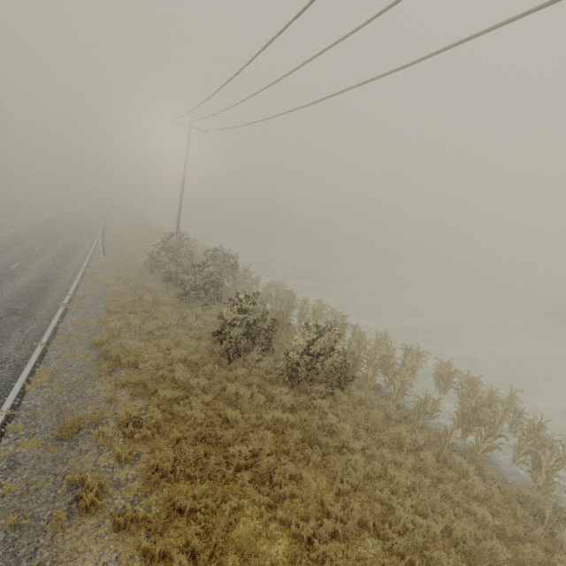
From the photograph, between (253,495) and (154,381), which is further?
(154,381)

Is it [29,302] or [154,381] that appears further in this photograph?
[29,302]

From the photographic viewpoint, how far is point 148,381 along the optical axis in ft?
31.7

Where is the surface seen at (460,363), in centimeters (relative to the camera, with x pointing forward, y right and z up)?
(1770, 1109, -506)

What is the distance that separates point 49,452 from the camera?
713 centimetres

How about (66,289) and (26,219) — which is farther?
(26,219)

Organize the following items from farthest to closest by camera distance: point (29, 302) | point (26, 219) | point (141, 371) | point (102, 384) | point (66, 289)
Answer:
point (26, 219), point (66, 289), point (29, 302), point (141, 371), point (102, 384)

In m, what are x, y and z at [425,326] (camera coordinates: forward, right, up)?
(23.69, 11.95, -3.66)

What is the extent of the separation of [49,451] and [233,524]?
16.3 ft

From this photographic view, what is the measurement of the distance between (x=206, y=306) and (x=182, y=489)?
12.0 metres

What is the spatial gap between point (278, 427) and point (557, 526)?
24.9 ft

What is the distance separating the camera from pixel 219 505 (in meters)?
6.79

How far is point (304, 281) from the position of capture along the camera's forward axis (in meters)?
31.5

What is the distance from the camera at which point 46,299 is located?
588 inches

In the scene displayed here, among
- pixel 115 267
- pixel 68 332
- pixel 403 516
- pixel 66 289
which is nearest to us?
pixel 403 516

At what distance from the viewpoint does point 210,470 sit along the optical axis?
7.32 m

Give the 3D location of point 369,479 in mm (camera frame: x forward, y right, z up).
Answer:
(8109, 2471, -5639)

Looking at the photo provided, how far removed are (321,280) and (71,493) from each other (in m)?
29.1

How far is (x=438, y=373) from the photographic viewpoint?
13789mm

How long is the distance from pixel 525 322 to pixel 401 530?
112ft

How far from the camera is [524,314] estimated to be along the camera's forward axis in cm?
3475
